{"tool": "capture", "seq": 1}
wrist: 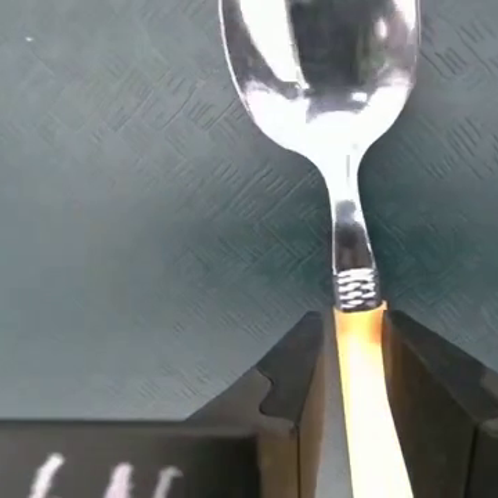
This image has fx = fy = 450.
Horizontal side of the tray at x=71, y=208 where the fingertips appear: right
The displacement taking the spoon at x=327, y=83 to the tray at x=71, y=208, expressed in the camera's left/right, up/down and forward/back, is 63 mm to the left, 23 mm down and 22 mm forward.
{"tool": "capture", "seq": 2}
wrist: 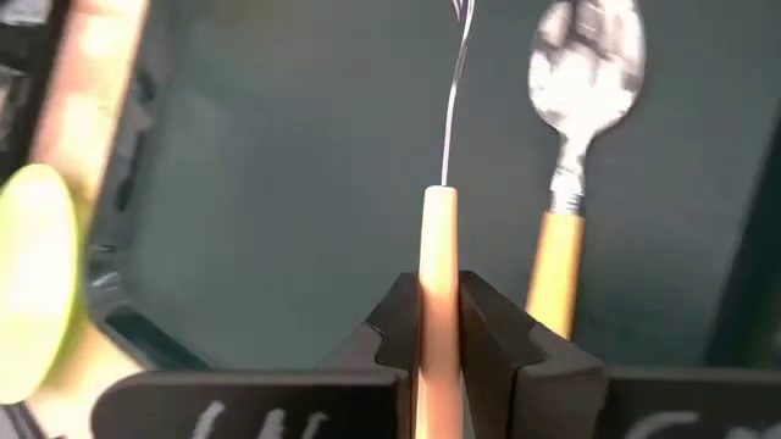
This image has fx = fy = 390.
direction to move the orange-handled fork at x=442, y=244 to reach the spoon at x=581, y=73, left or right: right
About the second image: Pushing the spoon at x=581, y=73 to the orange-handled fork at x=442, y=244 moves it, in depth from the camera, closer
